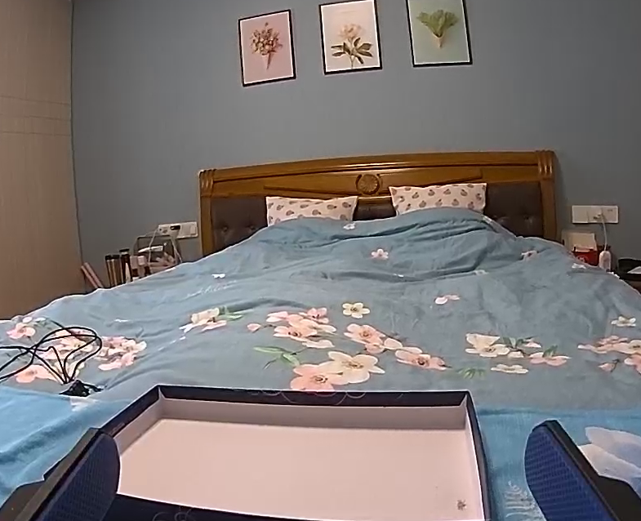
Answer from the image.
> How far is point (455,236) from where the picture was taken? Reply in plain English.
Maybe 1.96 meters.
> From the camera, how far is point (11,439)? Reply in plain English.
I'd estimate 0.40 meters.
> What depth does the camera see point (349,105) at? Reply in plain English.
Roughly 2.45 meters from the viewpoint.
